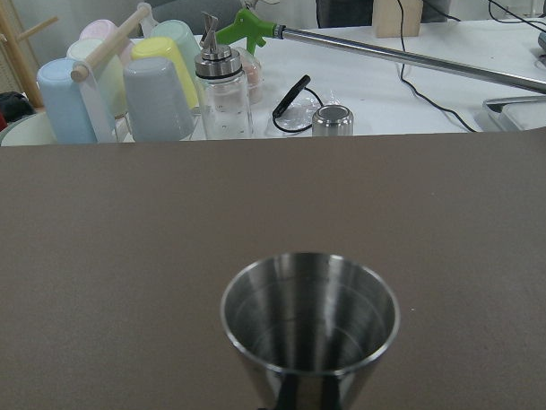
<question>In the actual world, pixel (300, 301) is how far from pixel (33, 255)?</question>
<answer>roughly 24.7 centimeters</answer>
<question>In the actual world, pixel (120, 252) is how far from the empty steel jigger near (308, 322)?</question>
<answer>roughly 19.5 centimeters</answer>
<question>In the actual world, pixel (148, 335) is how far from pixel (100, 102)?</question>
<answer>roughly 29.6 centimeters</answer>
